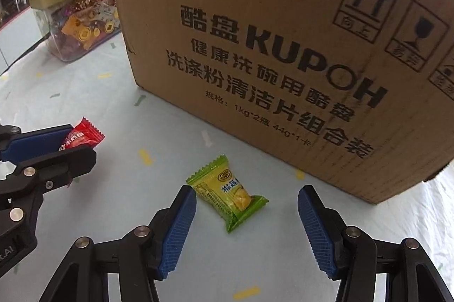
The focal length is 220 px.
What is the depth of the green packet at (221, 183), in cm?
13.6
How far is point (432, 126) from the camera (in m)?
0.071
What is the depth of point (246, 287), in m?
0.102
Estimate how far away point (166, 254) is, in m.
0.070
